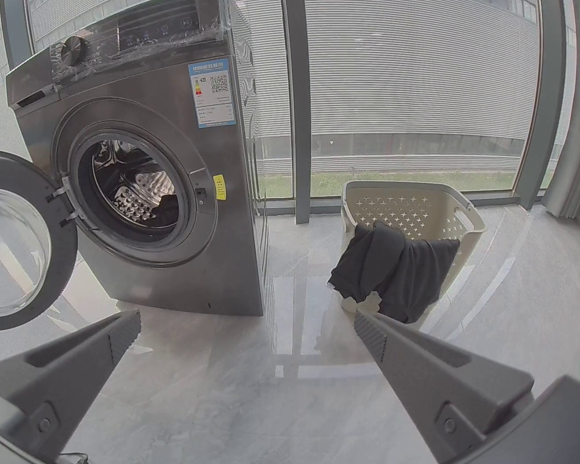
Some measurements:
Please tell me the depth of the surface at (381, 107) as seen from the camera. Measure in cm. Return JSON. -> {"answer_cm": 93.4}
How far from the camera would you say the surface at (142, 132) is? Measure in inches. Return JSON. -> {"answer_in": 13.8}
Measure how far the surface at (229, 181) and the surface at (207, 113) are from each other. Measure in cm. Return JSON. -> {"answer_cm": 13.7}
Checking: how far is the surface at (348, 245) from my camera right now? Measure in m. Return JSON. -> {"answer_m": 0.625}
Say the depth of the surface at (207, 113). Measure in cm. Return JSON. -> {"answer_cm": 33.6}
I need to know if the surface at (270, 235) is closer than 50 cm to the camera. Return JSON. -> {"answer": false}
